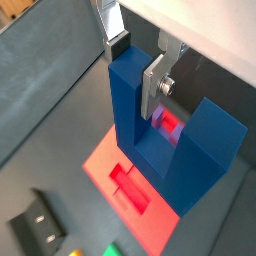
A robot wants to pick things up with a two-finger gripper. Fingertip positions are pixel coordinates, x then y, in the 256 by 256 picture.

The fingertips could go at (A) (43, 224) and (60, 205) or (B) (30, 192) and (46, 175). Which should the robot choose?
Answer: A

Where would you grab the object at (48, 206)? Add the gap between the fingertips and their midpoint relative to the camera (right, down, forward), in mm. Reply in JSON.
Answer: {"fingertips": [[45, 221], [55, 204]], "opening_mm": 37, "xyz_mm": [-191, 165, 398]}

